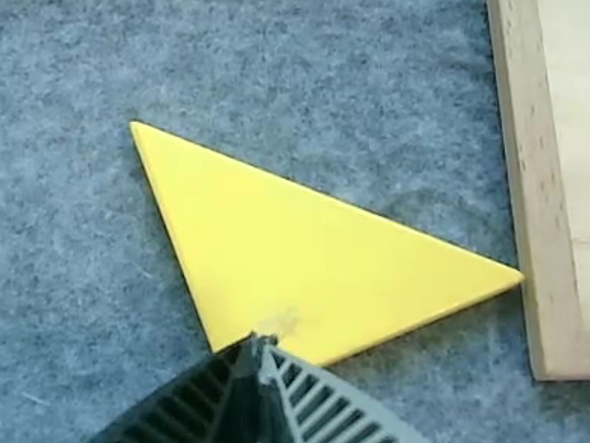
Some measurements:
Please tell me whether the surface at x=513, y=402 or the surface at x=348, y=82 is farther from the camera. the surface at x=348, y=82
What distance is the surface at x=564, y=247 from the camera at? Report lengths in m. approx. 0.148 meters
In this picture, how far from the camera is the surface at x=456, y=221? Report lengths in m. approx. 0.157 meters
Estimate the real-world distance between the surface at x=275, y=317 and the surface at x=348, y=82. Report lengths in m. approx. 0.062 meters
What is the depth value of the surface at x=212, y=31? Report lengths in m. approx. 0.174 meters
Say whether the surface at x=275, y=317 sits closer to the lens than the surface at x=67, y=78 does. yep
